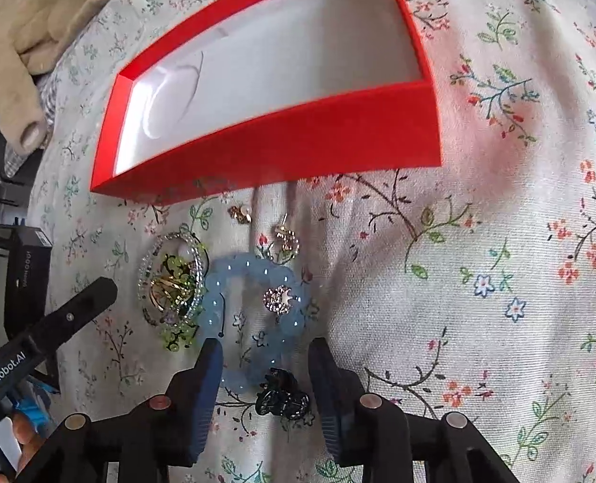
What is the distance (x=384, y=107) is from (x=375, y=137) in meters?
0.019

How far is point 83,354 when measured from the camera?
0.658 feet

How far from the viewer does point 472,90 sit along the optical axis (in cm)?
10.6

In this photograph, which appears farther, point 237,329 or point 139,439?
point 237,329

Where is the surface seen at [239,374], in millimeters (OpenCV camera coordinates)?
(-30, 69, 137)

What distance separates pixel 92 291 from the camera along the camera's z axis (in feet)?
0.451

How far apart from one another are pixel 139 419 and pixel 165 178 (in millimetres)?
111

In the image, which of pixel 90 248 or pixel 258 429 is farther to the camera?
pixel 90 248

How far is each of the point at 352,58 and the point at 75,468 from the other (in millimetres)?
150

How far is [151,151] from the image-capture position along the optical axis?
5.85 inches

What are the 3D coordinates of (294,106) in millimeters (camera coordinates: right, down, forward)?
(0, -39, 78)

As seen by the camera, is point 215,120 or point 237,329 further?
point 237,329

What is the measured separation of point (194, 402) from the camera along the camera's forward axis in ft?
0.244

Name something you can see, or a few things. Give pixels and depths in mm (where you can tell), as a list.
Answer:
- star brooch (278, 298): 138 mm
- silver bangle (147, 275)
- red box (276, 146): 103 mm
- black hair clip (281, 395): 117 mm
- blue bead bracelet (214, 303)

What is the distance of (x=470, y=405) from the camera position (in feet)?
0.282

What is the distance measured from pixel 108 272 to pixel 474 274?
24.4cm

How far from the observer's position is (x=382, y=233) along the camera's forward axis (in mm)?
115

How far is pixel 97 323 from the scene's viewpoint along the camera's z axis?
0.651ft
